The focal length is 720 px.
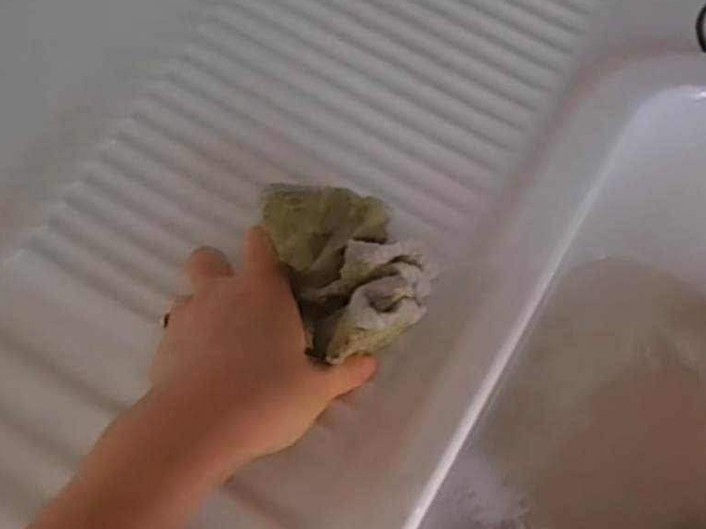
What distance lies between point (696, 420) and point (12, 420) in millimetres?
445

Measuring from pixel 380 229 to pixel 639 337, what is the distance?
29.4cm

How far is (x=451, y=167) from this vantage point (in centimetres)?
40.0

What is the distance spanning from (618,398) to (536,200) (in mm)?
210

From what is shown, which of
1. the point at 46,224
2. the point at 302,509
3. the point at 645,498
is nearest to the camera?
the point at 302,509

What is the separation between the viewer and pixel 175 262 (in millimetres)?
375

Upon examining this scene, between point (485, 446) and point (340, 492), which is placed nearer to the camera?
point (340, 492)

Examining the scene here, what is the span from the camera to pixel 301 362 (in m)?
0.295

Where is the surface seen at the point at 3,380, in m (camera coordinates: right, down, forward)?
(-0.171, 0.057, 0.353)

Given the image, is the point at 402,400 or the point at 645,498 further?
the point at 645,498

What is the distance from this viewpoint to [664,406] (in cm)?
52.3

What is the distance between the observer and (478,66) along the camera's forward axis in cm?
41.9

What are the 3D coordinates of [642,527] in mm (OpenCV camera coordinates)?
(198, 180, 494)

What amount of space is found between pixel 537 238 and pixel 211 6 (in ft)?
0.772

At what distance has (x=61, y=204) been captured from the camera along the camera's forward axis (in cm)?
38.4

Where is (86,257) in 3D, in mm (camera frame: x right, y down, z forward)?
(-138, -4, 375)

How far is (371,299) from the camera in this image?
0.314 m

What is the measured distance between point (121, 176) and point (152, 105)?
0.150 feet

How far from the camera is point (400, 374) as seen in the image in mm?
355

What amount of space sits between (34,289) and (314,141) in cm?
16.6

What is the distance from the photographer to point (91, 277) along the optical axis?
0.372 m

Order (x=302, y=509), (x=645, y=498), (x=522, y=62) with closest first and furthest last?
(x=302, y=509) < (x=522, y=62) < (x=645, y=498)

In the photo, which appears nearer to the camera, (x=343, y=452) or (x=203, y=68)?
(x=343, y=452)
